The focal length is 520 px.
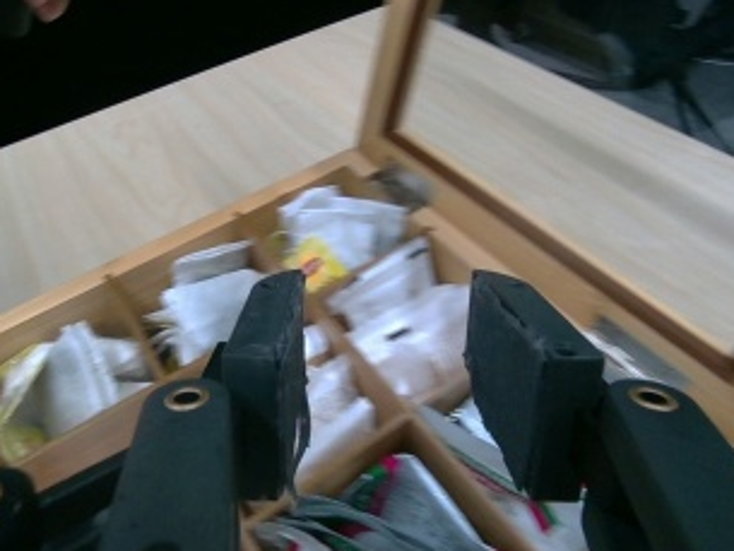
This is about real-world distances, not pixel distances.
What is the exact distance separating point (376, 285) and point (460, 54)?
1.233 ft

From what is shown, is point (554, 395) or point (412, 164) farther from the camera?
point (412, 164)

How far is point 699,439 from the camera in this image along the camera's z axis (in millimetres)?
63

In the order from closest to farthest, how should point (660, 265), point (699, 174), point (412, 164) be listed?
point (412, 164), point (660, 265), point (699, 174)

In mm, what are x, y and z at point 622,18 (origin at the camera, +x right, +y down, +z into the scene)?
(735, -744, 1541)

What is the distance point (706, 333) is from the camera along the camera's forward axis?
0.626 feet

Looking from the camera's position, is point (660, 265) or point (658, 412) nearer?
point (658, 412)

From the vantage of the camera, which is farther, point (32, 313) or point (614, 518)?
point (32, 313)

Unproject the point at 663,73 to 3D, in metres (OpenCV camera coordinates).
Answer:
(0.906, -0.620, 1.643)

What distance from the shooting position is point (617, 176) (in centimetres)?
39.4

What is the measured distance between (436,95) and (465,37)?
12.1 cm

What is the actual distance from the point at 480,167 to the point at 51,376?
31.9 cm

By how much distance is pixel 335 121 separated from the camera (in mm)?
455

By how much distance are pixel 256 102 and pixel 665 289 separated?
365mm

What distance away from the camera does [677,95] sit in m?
1.61

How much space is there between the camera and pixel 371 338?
0.755ft

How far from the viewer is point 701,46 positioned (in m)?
1.64

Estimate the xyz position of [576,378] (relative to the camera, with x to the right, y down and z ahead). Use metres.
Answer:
(0.029, 0.014, 0.073)

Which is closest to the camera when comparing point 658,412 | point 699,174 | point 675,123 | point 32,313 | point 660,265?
point 658,412

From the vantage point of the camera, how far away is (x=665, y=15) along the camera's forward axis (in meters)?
1.47

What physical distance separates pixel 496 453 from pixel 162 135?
39.4cm

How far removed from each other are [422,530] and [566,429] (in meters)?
0.11

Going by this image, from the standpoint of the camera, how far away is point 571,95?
47.1 cm
